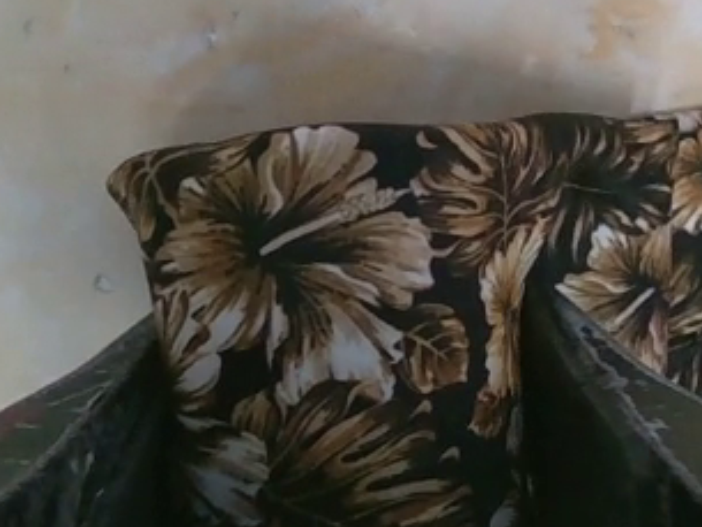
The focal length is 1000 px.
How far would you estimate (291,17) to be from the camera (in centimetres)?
14.1

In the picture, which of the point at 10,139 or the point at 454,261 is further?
the point at 10,139

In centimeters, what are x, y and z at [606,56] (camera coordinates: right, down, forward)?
(4.1, -3.3, 15.6)

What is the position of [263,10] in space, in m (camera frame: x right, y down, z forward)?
(-0.012, -0.036, 0.140)

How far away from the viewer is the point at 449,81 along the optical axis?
5.93 inches

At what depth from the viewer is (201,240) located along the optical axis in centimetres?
11.2

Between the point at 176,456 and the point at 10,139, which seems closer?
the point at 176,456

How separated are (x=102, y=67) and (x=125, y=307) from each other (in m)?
0.036

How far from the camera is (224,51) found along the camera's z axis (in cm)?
14.1

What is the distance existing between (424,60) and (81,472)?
8.6cm

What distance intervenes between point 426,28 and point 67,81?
5.2cm

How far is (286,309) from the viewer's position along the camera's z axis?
0.363ft

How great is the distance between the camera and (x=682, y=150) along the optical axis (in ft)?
0.506

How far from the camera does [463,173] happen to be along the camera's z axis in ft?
0.376

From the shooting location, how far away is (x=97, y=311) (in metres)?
0.150

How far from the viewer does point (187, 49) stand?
0.139 m

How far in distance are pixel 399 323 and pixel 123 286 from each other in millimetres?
55

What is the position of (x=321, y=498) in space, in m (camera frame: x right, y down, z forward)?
(-0.003, 0.025, 0.111)

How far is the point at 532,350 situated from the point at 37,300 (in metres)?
0.071

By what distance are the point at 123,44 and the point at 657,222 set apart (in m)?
0.083
